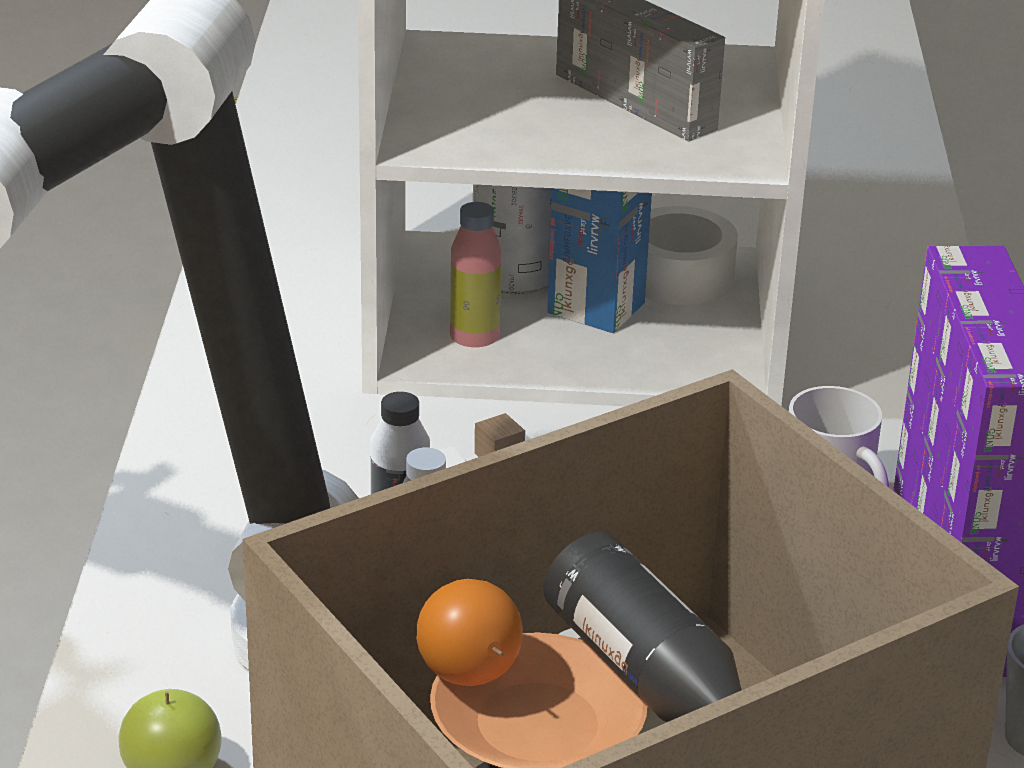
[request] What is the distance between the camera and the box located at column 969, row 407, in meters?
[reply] 1.65 metres
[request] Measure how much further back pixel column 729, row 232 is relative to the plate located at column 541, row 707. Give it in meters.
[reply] 0.66 metres
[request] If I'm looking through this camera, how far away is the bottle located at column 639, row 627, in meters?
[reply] 1.49 metres
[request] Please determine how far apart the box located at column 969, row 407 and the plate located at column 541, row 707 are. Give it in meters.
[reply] 0.38 metres
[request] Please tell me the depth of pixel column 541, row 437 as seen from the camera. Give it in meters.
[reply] 1.62 metres
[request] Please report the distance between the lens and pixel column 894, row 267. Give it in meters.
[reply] 2.27 metres
